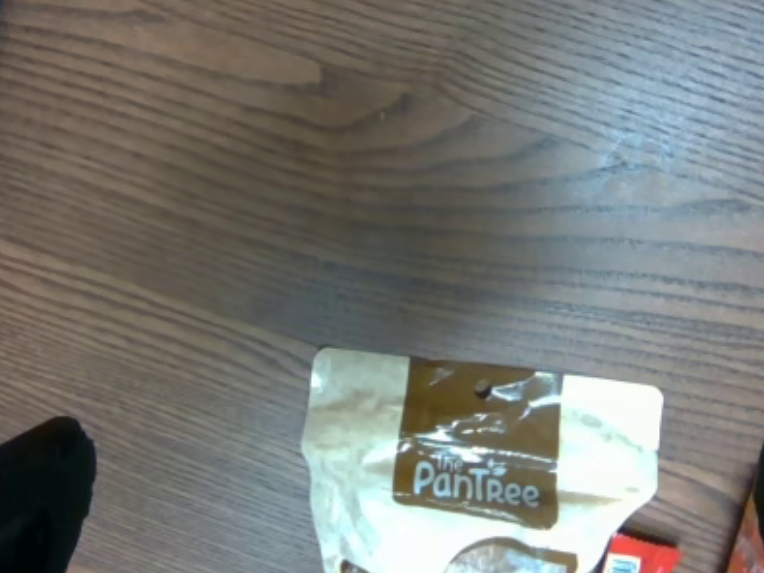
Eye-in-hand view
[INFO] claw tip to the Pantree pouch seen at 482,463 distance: 19.0 centimetres
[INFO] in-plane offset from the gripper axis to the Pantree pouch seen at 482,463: right by 3.0 centimetres, down by 13.7 centimetres
